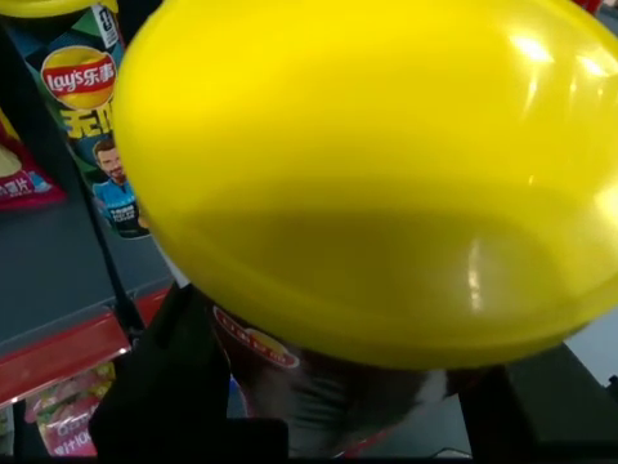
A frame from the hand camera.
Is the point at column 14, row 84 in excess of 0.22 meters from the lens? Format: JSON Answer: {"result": true}
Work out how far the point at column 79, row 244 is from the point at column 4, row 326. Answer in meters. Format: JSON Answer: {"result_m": 0.091}
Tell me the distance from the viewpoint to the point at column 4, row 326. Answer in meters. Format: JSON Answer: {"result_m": 0.326}
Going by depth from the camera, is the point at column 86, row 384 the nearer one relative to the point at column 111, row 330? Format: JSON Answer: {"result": false}
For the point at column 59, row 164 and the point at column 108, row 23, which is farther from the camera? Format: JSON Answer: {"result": "point at column 59, row 164"}
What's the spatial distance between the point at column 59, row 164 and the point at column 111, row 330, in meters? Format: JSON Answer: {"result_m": 0.223}
